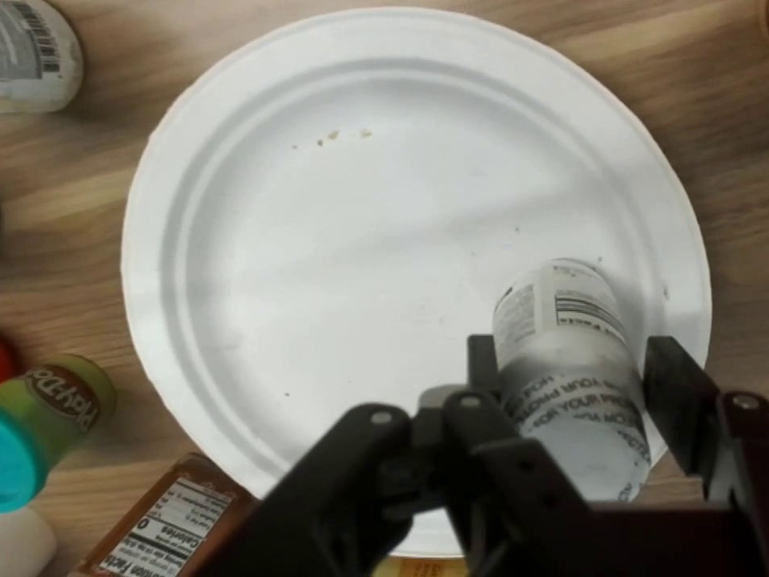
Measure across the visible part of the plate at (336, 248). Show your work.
Physical size ≈ 21.4 cm
Edges: (125, 305), (657, 145)
Size in the image = √((657 - 125)² + (305 - 145)²) = 556 px
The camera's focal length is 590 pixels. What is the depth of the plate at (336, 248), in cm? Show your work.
Distance from the camera = focal length × physical size / size in the image = 590 × 21.4 / 556 = 22.7 cm
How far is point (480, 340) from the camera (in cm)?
16.0
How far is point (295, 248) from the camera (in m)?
0.236
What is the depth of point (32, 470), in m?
0.229
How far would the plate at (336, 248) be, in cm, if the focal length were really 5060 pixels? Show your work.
Distance from the camera = focal length × physical size / size in the image = 5060 × 21.4 / 556 = 194.8 cm
